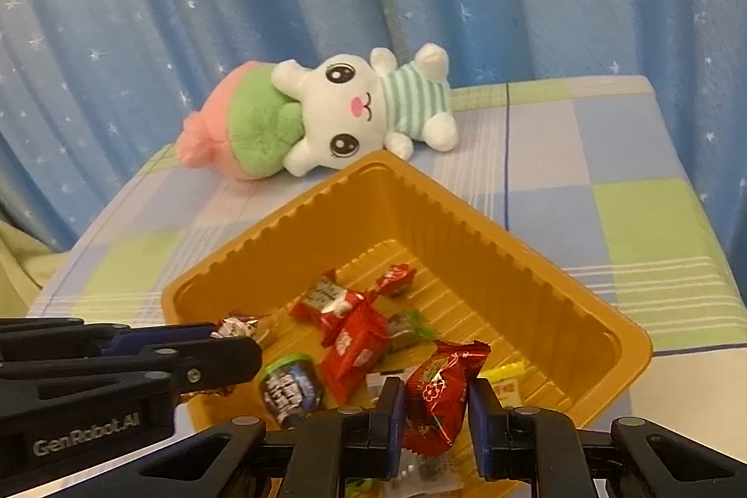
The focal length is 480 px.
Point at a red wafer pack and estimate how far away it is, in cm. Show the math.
Pixel: (435, 391)
Opposite edges: (415, 452), (456, 344)
Apparent size = √((456 - 415)² + (452 - 344)²) = 116 px
Real size ≈ 3.5 cm
Depth = focal length × real size / apparent size = 480 × 3.5 / 116 = 14.5 cm
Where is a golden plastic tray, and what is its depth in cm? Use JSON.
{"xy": [481, 284], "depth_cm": 30.4}
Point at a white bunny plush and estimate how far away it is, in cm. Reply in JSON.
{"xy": [361, 106], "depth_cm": 44.6}
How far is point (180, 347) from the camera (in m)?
0.141
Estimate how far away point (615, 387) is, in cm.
19.5
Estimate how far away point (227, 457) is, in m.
0.074
